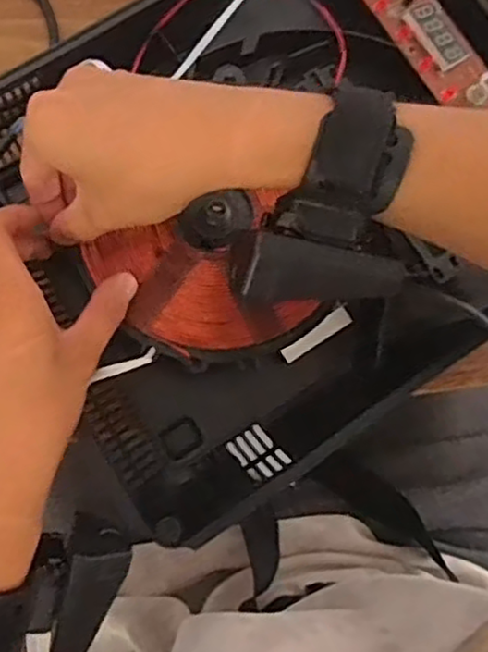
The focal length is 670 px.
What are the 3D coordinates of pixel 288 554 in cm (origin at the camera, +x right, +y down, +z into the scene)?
(2.9, 16.3, 50.1)

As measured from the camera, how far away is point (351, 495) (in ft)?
1.82

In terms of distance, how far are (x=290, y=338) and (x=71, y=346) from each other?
119 mm

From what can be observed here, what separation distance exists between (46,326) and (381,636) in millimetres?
245

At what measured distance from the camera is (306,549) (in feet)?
1.65

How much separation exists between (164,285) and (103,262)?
36 mm

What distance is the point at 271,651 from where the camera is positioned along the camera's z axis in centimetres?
34.9

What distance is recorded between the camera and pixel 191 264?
0.36 meters

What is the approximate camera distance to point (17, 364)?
0.28 metres

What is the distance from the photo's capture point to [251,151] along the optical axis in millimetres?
255

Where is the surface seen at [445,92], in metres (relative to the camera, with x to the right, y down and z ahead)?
(0.114, -0.135, 0.402)

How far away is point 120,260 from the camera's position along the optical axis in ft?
1.18

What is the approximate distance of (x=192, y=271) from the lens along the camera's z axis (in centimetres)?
36.0

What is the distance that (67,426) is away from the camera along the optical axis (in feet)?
0.97

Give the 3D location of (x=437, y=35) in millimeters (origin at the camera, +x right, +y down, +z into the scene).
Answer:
(110, -169, 403)
